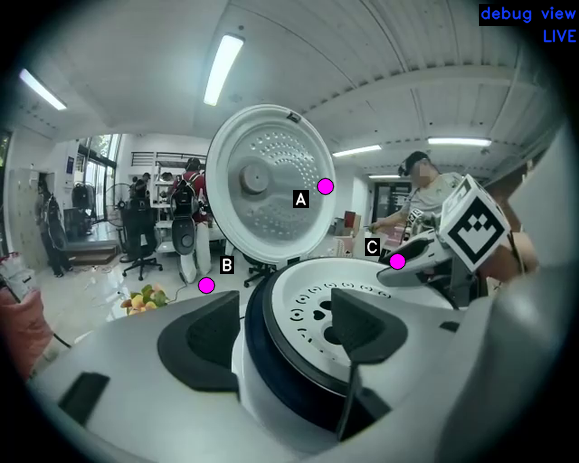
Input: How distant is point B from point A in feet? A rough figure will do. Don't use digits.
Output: Six feet
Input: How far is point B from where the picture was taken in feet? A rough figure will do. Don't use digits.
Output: Five feet
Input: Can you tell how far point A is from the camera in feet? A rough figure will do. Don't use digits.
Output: One foot
